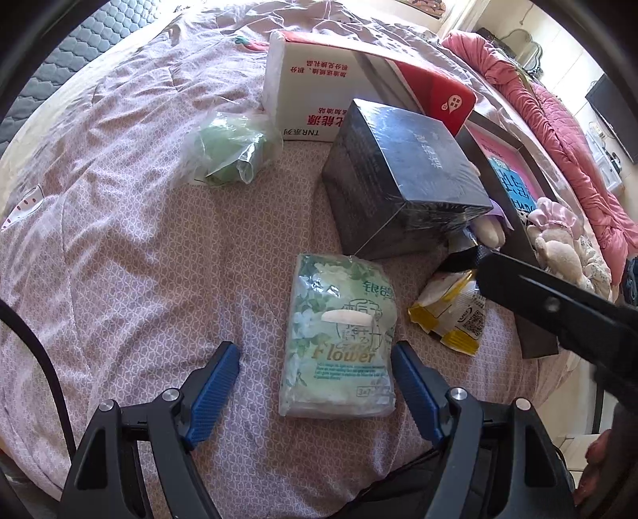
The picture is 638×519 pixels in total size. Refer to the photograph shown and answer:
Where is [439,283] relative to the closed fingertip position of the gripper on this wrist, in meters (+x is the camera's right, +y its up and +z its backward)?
(0.075, 0.032, -0.005)

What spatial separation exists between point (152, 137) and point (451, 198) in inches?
8.25

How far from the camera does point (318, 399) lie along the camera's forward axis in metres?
0.09

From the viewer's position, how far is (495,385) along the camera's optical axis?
14.0 centimetres

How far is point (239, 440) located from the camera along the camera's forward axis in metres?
0.10

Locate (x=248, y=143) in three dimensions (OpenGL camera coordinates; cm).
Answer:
(-3.4, 6.8, -10.6)

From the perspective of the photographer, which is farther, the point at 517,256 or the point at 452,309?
the point at 517,256

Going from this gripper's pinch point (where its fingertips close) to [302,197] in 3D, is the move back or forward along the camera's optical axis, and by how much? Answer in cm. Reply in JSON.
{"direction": "forward", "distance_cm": 1.9}

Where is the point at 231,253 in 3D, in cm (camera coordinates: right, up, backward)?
(-4.6, 1.4, -12.7)

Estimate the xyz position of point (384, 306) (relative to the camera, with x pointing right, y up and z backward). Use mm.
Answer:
(31, -13, -110)

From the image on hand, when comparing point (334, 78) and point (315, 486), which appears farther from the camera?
point (334, 78)

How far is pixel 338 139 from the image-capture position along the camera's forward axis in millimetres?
133

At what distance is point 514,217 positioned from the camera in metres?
0.15

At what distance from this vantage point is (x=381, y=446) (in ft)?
0.37

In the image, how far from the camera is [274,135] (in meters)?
0.13

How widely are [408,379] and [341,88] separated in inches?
7.13

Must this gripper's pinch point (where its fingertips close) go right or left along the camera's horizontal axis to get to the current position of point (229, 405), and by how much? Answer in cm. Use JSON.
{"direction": "left", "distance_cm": 4.2}

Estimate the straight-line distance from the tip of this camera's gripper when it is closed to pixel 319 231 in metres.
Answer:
0.07

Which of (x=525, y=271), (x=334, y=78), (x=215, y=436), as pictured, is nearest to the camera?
(x=525, y=271)

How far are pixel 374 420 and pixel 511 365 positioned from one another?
0.435 feet

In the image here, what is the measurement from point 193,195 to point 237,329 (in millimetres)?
84

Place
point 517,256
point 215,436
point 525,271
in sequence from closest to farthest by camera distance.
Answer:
point 525,271 < point 215,436 < point 517,256

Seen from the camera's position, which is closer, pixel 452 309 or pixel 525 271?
pixel 525 271

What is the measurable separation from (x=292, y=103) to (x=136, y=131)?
0.433 feet

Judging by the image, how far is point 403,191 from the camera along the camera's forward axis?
94 mm

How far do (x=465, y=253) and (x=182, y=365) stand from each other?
6.99 inches

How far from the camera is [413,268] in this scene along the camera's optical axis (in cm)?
15.6
